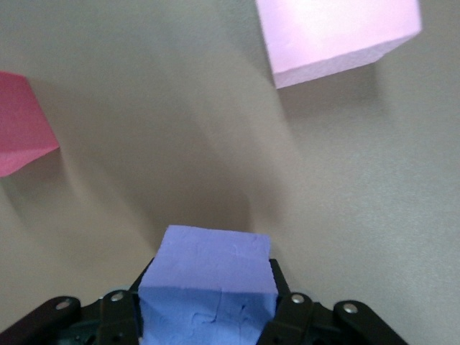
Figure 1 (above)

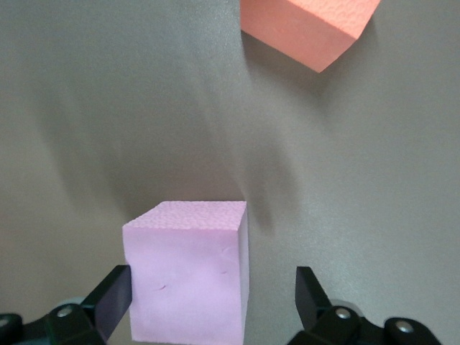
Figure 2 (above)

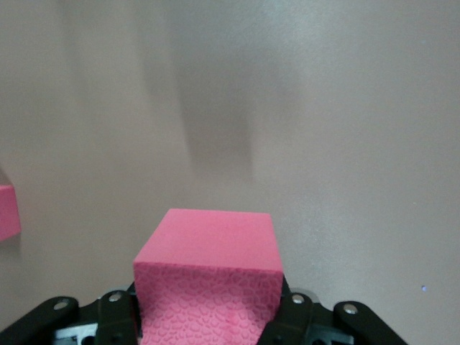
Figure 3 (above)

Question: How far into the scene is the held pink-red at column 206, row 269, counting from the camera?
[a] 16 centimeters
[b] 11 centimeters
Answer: [b] 11 centimeters

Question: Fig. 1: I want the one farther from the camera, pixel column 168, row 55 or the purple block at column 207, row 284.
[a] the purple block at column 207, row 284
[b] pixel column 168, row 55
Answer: [b] pixel column 168, row 55

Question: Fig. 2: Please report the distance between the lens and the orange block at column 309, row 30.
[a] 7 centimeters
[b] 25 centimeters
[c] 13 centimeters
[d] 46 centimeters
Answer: [c] 13 centimeters

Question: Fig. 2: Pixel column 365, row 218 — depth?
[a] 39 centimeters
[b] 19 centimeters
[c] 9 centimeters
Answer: [b] 19 centimeters

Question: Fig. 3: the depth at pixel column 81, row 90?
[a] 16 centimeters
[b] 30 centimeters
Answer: [b] 30 centimeters

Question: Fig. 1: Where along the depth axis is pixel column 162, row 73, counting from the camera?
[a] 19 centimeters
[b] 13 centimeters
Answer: [a] 19 centimeters

